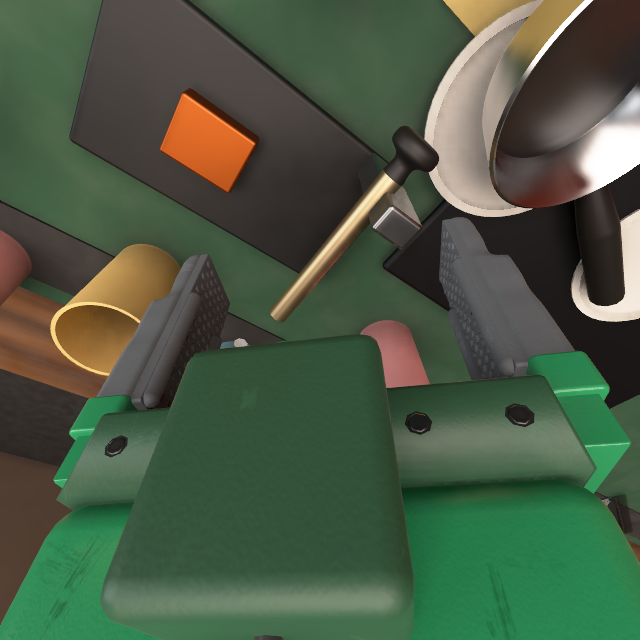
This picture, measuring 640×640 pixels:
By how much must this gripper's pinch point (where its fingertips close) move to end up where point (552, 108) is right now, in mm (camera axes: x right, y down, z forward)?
(118, -86, 32)

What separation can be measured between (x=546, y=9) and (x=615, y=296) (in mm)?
197

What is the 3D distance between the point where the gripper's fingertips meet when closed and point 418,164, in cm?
6.0

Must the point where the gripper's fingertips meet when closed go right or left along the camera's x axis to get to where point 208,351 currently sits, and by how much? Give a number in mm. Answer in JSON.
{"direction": "left", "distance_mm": 21}

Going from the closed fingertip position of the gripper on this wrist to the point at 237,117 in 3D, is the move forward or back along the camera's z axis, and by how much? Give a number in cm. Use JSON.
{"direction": "forward", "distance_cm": 4.9}

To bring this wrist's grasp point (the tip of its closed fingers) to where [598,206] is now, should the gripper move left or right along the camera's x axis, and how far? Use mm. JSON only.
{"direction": "right", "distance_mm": 161}

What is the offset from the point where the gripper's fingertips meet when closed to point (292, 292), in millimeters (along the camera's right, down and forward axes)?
(-19, 7, 56)

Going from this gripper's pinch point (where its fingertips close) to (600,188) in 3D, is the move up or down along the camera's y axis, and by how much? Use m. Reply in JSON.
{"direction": "up", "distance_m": 0.052}

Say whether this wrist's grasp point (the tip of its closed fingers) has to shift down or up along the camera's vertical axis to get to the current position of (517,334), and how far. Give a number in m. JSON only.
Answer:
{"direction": "down", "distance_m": 0.027}

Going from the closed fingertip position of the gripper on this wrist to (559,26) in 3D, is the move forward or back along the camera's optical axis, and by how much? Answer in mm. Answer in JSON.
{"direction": "back", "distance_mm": 27}

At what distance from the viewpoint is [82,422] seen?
92 mm

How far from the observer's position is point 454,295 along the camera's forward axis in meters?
0.134

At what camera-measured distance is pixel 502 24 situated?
0.177 metres

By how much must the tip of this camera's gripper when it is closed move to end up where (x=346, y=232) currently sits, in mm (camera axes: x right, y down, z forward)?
(11, -21, 30)

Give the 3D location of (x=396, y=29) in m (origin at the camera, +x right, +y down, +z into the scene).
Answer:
(0.040, -0.150, 0.188)

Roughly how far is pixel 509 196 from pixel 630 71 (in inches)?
3.19

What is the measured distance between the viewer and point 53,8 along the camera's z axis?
0.599ft

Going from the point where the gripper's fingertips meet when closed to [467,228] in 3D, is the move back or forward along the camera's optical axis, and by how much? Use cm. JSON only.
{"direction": "back", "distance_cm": 2.4}

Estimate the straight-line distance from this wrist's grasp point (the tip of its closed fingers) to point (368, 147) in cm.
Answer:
10.4

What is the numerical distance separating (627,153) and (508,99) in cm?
10.3
